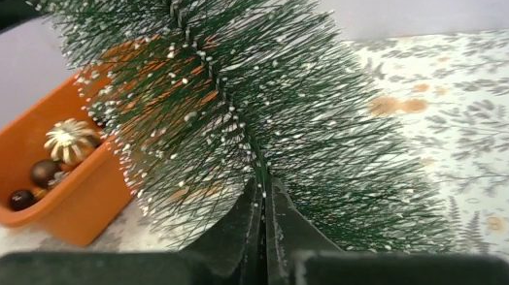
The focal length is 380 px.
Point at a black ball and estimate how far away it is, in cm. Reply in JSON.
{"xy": [44, 170], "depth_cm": 58.4}
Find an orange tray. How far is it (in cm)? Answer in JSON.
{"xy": [76, 210], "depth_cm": 44.5}
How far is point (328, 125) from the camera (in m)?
0.15
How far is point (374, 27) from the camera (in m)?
0.63
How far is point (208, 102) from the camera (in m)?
0.14
